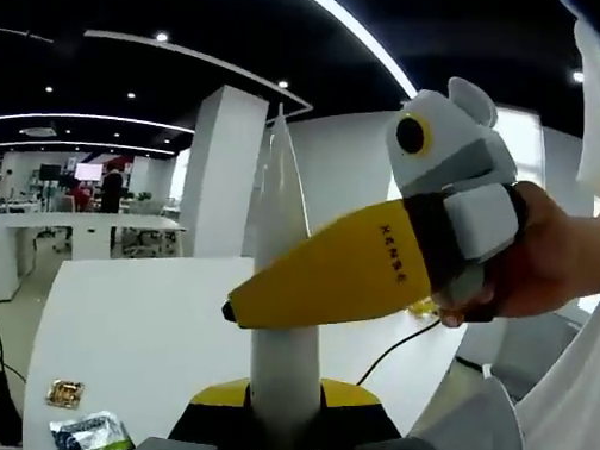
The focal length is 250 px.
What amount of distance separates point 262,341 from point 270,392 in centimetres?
1.9

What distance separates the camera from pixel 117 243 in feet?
12.714

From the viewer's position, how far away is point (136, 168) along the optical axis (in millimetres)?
5490

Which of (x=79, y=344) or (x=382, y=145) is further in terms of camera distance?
(x=382, y=145)

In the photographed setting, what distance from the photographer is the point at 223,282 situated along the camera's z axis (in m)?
0.907

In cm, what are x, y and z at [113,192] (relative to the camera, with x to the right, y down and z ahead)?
(-322.9, -72.1, 353.5)

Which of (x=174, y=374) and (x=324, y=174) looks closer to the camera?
(x=174, y=374)

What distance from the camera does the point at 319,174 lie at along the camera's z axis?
3.386m

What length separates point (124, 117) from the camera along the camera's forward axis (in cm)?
363.2

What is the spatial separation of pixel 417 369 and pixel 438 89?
10.147 ft

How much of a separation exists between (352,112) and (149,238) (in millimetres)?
3721

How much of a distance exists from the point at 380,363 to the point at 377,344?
10.5 centimetres

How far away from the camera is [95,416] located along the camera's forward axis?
0.180 m

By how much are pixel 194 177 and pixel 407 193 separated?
3165mm

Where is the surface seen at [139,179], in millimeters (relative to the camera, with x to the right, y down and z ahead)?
(-4113, -1361, 5568)

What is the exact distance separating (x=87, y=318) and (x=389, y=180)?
2.885 metres

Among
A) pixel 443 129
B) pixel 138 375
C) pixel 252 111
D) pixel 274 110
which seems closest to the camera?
pixel 443 129

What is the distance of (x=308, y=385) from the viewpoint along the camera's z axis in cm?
7.5

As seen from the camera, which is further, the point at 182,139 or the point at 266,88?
the point at 182,139

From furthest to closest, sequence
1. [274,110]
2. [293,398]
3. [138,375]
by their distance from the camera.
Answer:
[274,110] → [138,375] → [293,398]

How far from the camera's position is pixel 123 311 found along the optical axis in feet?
1.648

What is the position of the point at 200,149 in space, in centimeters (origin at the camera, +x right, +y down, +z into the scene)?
(-122.1, -99.1, 291.1)

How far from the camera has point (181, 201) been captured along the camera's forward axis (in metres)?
3.145
